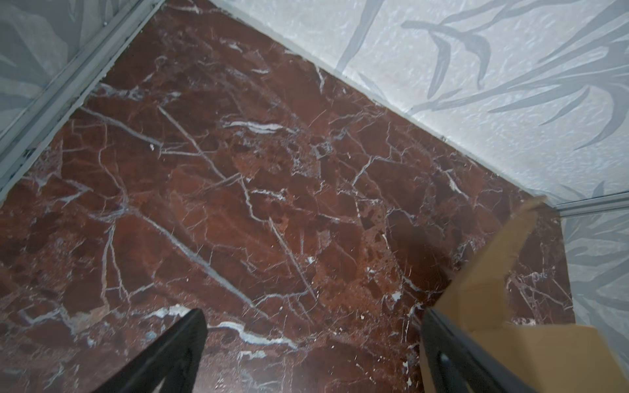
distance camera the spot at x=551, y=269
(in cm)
Maybe 58.5 centimeters.
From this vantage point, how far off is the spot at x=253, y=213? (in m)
Looks like 0.342 meters.
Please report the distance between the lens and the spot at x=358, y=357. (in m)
I'd estimate 0.344 meters.
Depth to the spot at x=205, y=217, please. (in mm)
316 millimeters from the camera.
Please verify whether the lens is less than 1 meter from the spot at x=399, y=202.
yes
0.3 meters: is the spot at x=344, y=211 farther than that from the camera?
yes
